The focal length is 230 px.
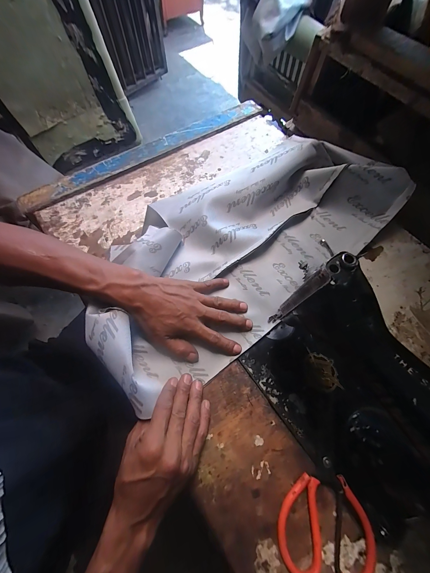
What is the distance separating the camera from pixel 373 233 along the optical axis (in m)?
0.426

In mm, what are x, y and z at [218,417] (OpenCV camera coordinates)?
(5, 187, 321)

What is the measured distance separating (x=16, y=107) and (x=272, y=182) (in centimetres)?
139.8

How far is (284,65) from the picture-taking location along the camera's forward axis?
124.0 cm

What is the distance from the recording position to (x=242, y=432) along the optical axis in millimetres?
315

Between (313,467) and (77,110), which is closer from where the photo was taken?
(313,467)

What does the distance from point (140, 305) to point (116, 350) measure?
6.5cm

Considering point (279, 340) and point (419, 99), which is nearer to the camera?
point (279, 340)

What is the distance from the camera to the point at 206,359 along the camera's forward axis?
0.350 metres

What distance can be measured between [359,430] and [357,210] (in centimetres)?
37.9

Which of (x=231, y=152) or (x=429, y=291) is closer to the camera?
(x=429, y=291)

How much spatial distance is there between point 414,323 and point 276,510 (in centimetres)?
35.4

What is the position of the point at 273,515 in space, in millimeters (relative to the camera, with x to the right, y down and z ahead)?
(72, 284, 279)

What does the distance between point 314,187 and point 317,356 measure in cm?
33.0

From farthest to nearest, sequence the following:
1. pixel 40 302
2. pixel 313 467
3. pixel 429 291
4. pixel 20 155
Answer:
pixel 40 302, pixel 20 155, pixel 429 291, pixel 313 467

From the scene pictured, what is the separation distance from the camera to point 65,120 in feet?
3.883

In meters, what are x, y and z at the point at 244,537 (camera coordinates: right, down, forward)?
(0.035, 0.304, 0.273)

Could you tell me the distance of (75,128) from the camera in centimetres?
122.2

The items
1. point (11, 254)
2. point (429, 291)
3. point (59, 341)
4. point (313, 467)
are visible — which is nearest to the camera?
point (11, 254)

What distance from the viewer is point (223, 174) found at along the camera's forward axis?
49.6 cm

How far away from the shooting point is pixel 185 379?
0.325 m

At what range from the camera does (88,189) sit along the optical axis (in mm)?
460

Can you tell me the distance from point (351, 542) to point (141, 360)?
0.347 metres
